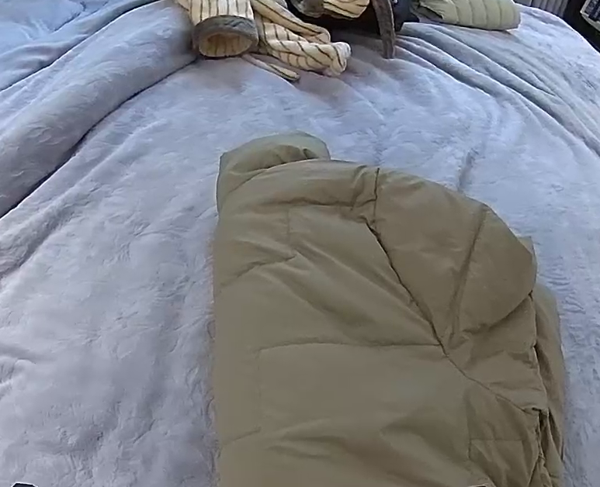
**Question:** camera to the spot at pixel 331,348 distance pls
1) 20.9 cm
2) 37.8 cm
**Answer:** 2

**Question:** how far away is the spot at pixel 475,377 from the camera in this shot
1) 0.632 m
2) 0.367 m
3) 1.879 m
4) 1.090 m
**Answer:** 2

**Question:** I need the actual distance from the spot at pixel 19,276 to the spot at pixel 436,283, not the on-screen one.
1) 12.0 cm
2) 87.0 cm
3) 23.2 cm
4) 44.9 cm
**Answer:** 4

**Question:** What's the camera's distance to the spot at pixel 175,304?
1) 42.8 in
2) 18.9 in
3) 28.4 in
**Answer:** 2

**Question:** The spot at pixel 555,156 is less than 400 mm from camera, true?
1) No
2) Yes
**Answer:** 1

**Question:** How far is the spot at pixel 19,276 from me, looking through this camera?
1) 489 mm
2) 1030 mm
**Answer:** 1

